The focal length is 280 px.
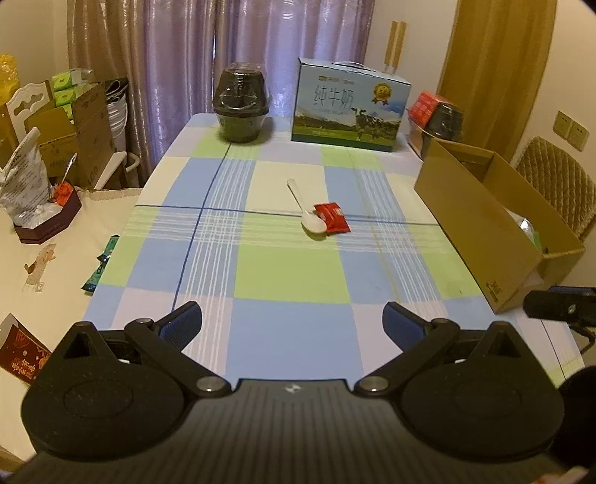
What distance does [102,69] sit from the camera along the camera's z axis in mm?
1178

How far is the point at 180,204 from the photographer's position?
447mm

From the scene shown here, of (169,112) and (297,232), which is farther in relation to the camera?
(169,112)

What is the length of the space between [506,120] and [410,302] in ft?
3.21

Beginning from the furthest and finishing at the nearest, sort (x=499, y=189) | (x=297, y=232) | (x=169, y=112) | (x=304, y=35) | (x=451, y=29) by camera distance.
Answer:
(x=169, y=112) > (x=304, y=35) > (x=451, y=29) > (x=499, y=189) > (x=297, y=232)

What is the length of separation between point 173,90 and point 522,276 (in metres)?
1.73

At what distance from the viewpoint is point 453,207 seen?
446 mm

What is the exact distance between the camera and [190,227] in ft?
1.36

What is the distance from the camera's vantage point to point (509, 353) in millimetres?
64

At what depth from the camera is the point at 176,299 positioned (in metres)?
0.32

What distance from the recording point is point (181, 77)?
130.6 centimetres

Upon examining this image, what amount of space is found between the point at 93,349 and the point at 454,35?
3.325 feet

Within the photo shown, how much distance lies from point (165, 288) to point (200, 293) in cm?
4.8

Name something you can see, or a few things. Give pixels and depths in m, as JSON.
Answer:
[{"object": "red packet", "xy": [332, 218], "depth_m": 0.443}, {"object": "spoon", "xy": [306, 209], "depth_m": 0.477}, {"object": "tabletop", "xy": [291, 276], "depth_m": 0.368}]

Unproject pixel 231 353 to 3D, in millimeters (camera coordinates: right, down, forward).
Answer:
(-67, 126, 277)

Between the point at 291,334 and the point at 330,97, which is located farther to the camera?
the point at 330,97

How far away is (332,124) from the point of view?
2.089 feet

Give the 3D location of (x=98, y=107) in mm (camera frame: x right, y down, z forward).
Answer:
(-896, -595, 940)
